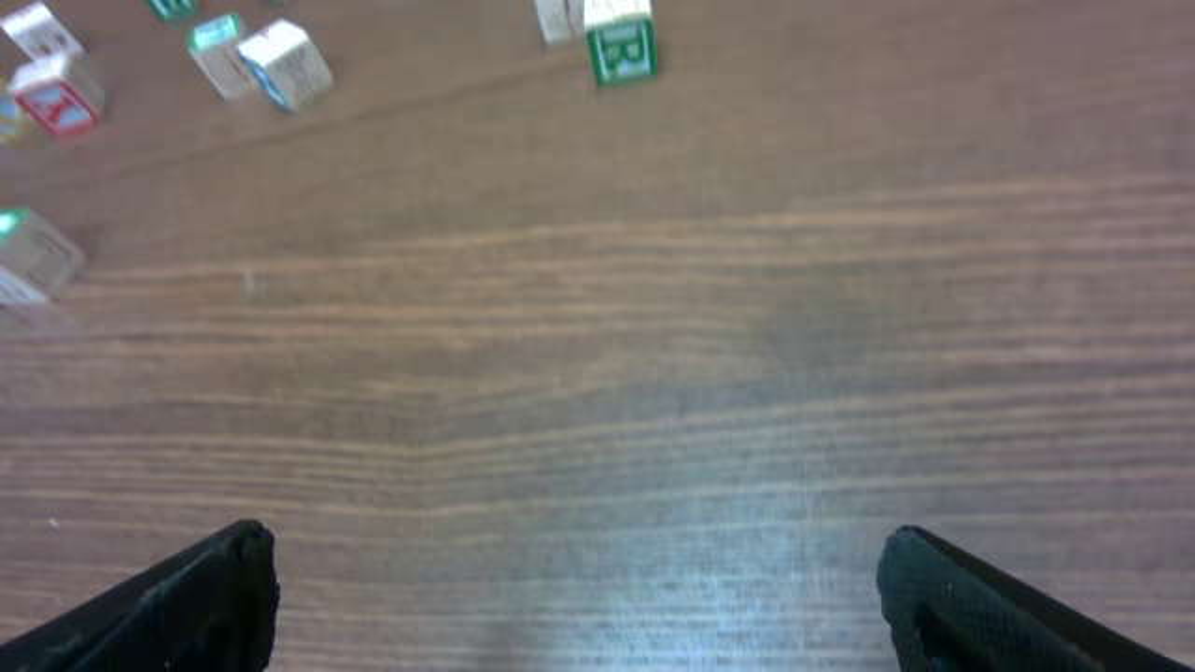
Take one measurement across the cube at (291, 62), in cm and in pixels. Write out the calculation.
Physical span ≈ 3.3 cm
Opposite edges: (262, 83), (314, 47)
Span in pixels = √((314 − 262)² + (83 − 47)²) = 63 px
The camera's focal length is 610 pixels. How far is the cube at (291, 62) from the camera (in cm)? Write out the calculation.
Depth = focal length × physical span ÷ span in pixels = 610 × 3.3 ÷ 63 = 32.0 cm
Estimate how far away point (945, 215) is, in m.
0.202
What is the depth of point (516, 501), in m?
0.173
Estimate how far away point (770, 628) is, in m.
0.142
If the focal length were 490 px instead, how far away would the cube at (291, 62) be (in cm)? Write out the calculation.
Depth = focal length × physical span ÷ span in pixels = 490 × 3.3 ÷ 63 = 25.7 cm
